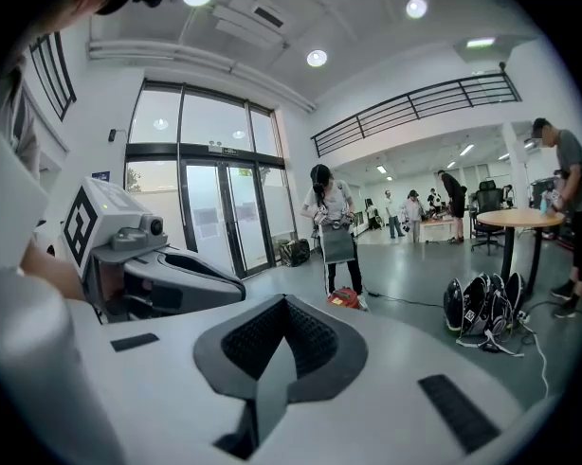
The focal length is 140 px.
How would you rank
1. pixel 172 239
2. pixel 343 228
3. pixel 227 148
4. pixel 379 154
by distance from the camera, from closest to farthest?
pixel 343 228, pixel 172 239, pixel 227 148, pixel 379 154

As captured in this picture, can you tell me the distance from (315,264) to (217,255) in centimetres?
199.4

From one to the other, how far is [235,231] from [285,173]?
2.120 m

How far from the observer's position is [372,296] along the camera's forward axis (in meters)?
1.482

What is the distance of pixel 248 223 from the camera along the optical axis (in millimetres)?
2958

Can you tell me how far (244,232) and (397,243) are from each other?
3.750 meters

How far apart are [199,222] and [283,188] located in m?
2.283

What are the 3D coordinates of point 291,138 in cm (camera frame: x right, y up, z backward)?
(3.3, 265.3, -361.0)

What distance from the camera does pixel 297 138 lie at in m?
3.767

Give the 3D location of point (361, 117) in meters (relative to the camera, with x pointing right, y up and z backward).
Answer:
(1.993, 3.141, -3.091)

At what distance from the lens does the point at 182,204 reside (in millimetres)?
2013

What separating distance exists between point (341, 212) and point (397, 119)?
362.1 centimetres

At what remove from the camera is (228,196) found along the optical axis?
8.703 feet

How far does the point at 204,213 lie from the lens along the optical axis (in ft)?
7.618

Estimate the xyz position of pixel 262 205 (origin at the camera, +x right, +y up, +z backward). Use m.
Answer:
(-0.653, 0.600, -3.165)

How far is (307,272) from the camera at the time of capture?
2717mm

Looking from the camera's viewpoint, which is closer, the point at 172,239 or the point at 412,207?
the point at 172,239

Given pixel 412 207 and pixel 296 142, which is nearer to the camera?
pixel 412 207

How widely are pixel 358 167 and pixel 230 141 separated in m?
3.986

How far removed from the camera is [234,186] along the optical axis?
275.2 cm

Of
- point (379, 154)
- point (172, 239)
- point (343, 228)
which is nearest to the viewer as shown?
point (343, 228)

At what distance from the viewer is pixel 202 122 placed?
219.1 centimetres
